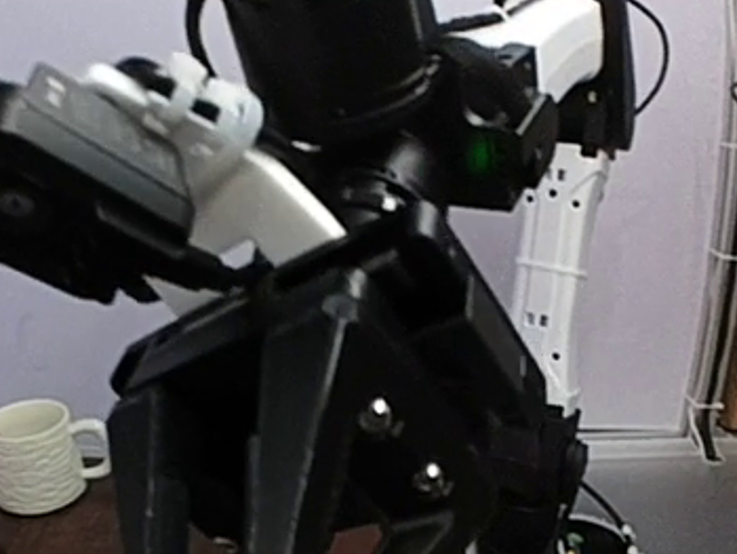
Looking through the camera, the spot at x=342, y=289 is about thirteen centimetres away.
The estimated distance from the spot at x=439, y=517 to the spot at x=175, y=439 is six centimetres.
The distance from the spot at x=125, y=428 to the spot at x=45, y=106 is eight centimetres.
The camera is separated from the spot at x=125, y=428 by fifteen centimetres.
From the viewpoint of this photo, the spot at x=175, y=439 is fifteen centimetres away.
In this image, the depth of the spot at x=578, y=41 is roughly forty centimetres.
